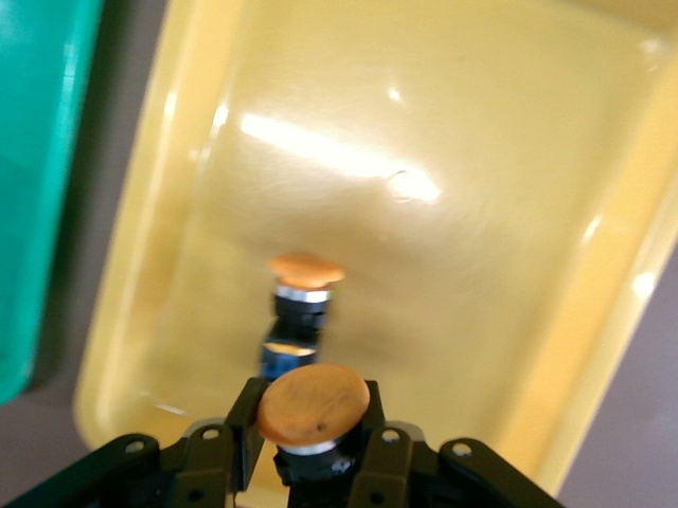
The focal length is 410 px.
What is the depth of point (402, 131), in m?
0.22
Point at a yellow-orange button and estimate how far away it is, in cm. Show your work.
Location: (319, 401)
Edges: (257, 415), (367, 393)
Size in the image = √((367 - 257)² + (415 - 393)²) = 112 px
True size ≈ 3.7 cm
Depth = focal length × true size / size in the image = 410 × 3.7 / 112 = 13.5 cm
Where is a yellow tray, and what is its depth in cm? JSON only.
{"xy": [474, 153], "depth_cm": 22.0}
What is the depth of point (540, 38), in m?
0.21
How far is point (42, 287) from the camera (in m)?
0.21
